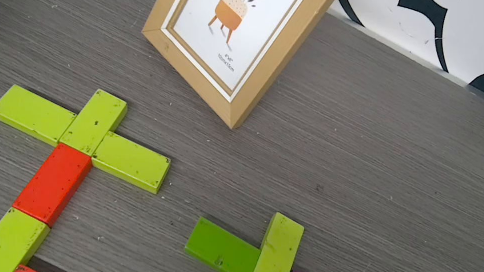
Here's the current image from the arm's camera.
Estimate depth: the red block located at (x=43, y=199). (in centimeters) 25.9
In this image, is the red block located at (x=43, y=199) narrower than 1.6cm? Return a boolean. false
